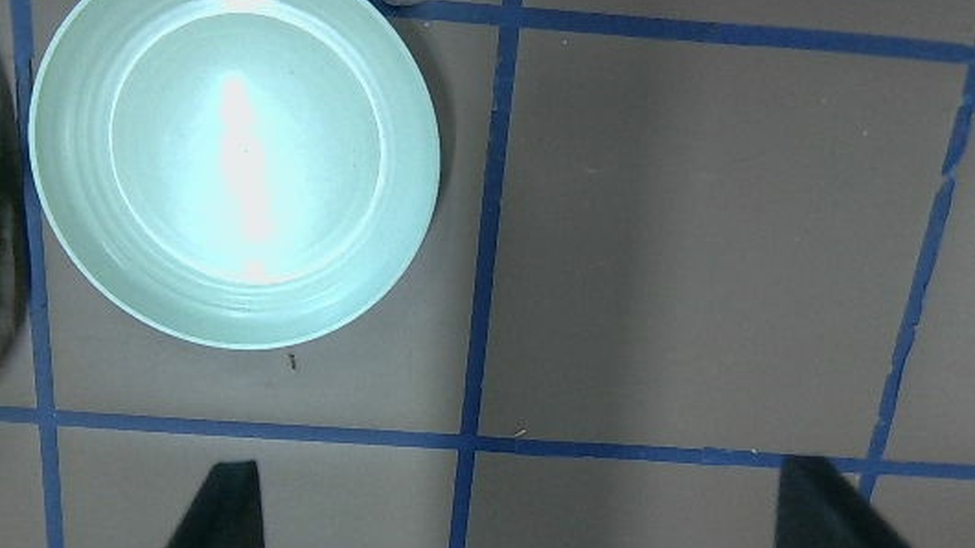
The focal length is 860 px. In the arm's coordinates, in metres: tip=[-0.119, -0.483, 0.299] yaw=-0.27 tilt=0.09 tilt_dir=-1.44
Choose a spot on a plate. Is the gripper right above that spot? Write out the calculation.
Plate: at (234, 124)
Spot straight below the gripper: (469, 176)
Offset right in the picture ~ -0.116 m
Offset up in the picture ~ 0.030 m
Picture right, in the arm's axes = (cos(yaw), sin(yaw)) = (cos(-0.27), sin(-0.27)) = (0.964, -0.267)
Picture up, in the arm's axes = (-sin(yaw), cos(yaw)) = (0.267, 0.964)
Move = offset right * picture right + offset up * picture up = -0.116 * (0.964, -0.267) + 0.030 * (0.267, 0.964) = (-0.104, 0.060) m
Goal = tip + move = (-0.119, -0.483) + (-0.104, 0.060) = (-0.223, -0.423) m
Length of the move = sqrt((-0.104)**2 + 0.060**2) = 0.120 m
Lined up (within 0.02 m)? 0.120 >= 0.02, so no
